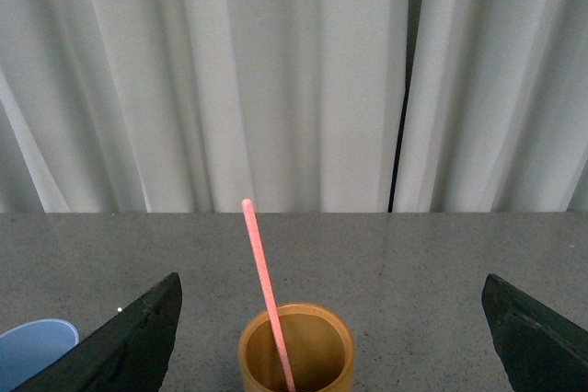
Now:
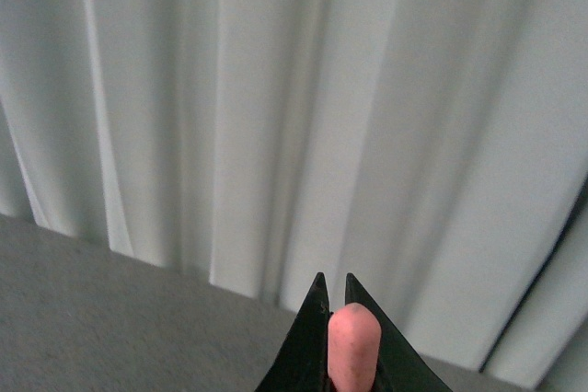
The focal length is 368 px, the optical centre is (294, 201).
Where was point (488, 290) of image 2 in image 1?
[366, 134]
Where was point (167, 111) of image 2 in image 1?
[62, 58]
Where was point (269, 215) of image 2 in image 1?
[181, 130]
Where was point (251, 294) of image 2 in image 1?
[188, 210]
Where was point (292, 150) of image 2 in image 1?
[183, 66]
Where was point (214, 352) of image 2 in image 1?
[164, 251]
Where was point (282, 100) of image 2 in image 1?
[159, 19]
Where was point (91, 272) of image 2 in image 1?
[34, 230]
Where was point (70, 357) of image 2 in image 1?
[33, 286]
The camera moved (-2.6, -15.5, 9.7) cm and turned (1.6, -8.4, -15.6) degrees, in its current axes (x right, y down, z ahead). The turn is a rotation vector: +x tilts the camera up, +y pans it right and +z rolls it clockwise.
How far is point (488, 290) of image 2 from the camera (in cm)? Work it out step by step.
In image 1: (366, 134)
Lens distortion: small
Corrected for the turn = (366, 134) rotated by (-1.6, 8.4, 15.6) degrees = (438, 172)
Disparity in y = 172 - 290 = -118 px
Pixels from centre = 172 - 201 = -29 px
Depth = (focal length * move down - pixels from centre * move ahead) / disparity = (368 * (-15.5) - (-29) * 9.7) / (-118) = (-5704 - (-281.3)) / (-118) = -5422.7 / (-118) = 46.0 cm
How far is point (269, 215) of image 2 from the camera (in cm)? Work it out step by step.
In image 1: (181, 130)
Lens distortion: small
Corrected for the turn = (181, 130) rotated by (-1.6, 8.4, 15.6) degrees = (259, 123)
Disparity in y = 123 - 215 = -92 px
Pixels from centre = 123 - 201 = -78 px
Depth = (focal length * move down - pixels from centre * move ahead) / disparity = (368 * (-15.5) - (-78) * 9.7) / (-92) = (-5704 - (-756.6)) / (-92) = -4947.4 / (-92) = 53.8 cm
